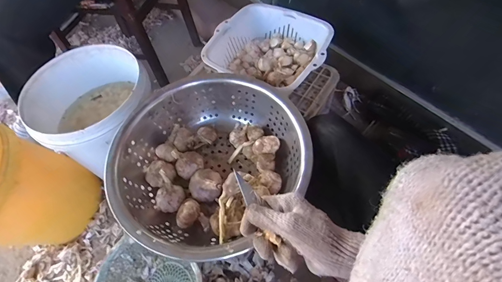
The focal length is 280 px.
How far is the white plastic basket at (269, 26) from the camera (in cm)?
71.5
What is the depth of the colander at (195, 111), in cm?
54.5
